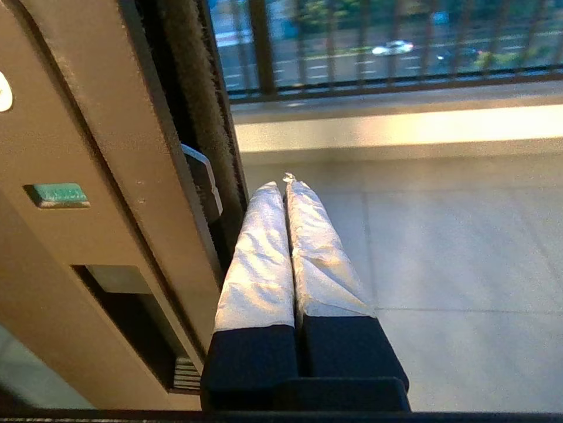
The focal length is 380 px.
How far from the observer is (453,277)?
1.377 meters

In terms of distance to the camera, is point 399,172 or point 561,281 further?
point 399,172

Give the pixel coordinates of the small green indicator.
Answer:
[58, 195]

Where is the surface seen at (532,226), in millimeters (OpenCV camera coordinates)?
(937, 57, 1510)

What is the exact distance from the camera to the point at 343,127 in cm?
175.5

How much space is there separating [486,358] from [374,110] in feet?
3.391

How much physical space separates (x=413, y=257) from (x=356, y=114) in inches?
26.12

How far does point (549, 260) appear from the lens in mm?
1395

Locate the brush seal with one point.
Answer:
[200, 106]

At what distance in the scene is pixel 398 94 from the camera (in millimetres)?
1721

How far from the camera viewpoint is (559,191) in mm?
1622

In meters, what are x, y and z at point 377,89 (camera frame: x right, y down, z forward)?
(0.421, -0.539, 1.736)

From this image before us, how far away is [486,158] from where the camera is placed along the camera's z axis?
1.798 m

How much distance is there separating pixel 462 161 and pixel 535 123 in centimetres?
30.4

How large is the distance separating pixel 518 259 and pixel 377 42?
1.012 meters

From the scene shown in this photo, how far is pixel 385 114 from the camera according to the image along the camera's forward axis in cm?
169.7

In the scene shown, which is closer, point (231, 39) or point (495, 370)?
point (495, 370)

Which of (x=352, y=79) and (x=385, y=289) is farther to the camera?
(x=352, y=79)

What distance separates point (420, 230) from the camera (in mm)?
1539
